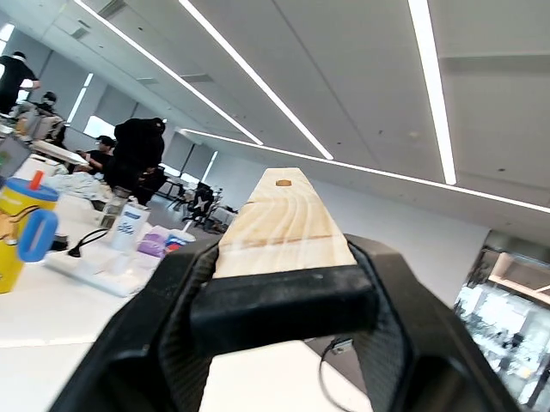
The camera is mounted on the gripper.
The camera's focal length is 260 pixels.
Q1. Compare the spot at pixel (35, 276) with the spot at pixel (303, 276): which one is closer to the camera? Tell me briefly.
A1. It's the spot at pixel (303, 276).

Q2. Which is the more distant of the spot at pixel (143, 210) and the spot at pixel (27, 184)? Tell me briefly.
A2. The spot at pixel (143, 210) is further.

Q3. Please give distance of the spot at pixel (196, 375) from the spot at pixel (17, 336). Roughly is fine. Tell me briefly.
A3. approx 54 centimeters

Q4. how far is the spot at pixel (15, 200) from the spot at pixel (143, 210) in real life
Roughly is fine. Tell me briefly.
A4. They're about 52 centimeters apart.

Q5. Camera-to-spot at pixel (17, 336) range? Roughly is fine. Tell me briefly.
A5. About 40 centimeters.

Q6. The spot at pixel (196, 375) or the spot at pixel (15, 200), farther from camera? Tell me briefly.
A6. The spot at pixel (15, 200).

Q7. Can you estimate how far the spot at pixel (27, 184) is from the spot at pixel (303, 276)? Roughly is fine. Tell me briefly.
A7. It comes to 63 centimeters.

